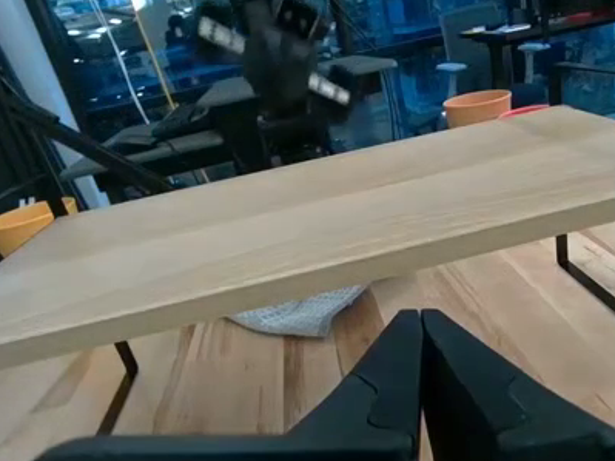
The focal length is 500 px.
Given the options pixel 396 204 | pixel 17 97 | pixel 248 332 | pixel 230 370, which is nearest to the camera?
pixel 396 204

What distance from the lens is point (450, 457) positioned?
74 millimetres

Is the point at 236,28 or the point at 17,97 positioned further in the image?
the point at 17,97

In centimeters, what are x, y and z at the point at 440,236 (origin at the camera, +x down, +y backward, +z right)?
(0.3, -20.9, 5.7)

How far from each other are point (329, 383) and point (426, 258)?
19.1 centimetres

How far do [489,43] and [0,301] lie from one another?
2874 millimetres

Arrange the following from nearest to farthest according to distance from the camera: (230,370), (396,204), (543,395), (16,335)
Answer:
(543,395)
(16,335)
(396,204)
(230,370)

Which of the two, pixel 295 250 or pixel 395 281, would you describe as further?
pixel 395 281

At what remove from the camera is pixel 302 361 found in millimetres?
400

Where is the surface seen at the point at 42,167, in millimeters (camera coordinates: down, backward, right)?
(-84, -728, -352)

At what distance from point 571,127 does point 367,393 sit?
304 millimetres

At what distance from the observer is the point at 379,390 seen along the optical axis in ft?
0.22

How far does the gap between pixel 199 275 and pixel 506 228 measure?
0.444 feet

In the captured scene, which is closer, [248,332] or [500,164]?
[500,164]

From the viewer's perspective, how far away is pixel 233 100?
1.17m

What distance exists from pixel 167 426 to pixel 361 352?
0.15m

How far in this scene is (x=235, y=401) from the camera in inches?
14.79

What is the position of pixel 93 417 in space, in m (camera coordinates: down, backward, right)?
(0.145, -0.407, -0.163)

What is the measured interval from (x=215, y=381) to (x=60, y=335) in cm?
20.6

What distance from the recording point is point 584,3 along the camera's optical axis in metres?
2.27

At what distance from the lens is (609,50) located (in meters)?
3.39

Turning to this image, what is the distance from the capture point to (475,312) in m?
0.40

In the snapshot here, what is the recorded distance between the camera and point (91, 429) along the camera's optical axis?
1.289 ft
